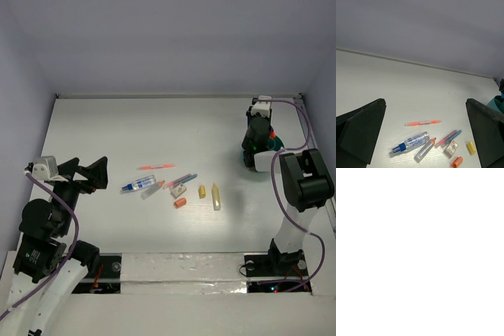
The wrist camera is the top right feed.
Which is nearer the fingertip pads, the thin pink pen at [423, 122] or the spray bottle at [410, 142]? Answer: The spray bottle
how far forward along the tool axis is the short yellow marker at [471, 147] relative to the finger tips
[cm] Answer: About 6.0 centimetres
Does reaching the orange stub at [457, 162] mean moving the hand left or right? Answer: Right
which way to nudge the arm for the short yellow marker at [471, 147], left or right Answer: Right
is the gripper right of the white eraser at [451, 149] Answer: No
